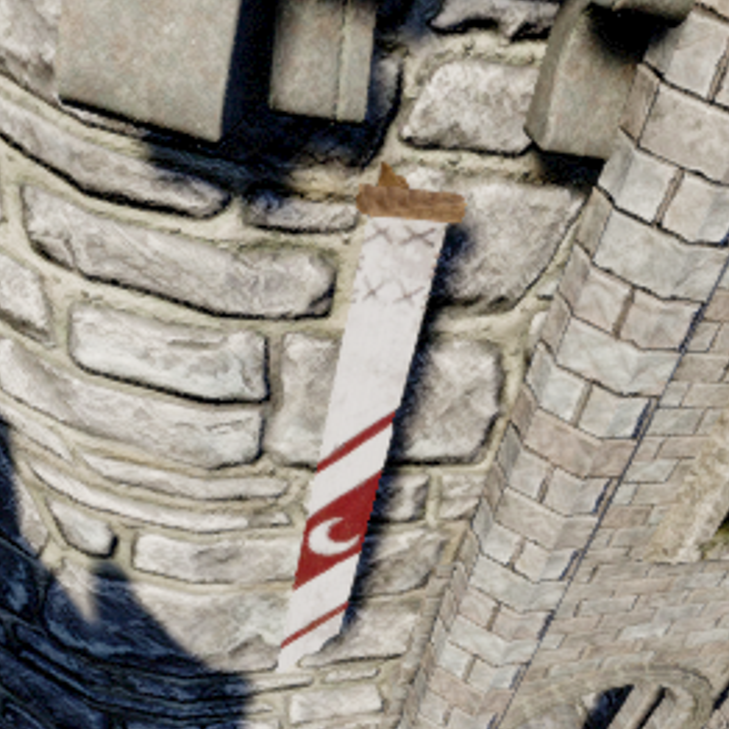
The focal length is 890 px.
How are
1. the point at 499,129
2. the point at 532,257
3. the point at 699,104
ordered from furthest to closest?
the point at 532,257 > the point at 499,129 > the point at 699,104

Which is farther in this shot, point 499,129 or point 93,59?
point 499,129

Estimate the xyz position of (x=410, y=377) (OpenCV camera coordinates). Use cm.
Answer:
(24, 8, 417)

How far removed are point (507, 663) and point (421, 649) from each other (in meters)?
0.81

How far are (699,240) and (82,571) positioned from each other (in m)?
3.48

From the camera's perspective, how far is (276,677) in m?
5.38

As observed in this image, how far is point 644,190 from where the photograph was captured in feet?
10.8

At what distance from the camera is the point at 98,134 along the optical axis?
3442 mm

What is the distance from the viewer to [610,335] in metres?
3.60

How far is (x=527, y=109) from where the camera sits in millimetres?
3491

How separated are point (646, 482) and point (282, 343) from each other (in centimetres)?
237

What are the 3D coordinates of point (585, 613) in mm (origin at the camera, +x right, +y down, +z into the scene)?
(1506, 1682, 5679)

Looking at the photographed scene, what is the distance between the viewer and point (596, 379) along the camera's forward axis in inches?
146

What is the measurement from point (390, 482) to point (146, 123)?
2278 mm

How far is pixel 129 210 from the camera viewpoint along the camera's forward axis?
3.58m

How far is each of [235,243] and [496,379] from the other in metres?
1.43

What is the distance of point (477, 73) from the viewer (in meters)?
3.37

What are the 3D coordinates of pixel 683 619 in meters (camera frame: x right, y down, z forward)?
(2.33, 1.86, 6.04)

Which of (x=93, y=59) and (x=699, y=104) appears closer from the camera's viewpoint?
(x=93, y=59)

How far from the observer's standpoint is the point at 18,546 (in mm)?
5039

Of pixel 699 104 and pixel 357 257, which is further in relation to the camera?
pixel 357 257

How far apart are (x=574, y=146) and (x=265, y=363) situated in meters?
1.56

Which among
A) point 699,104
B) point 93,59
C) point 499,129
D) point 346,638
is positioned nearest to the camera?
point 93,59
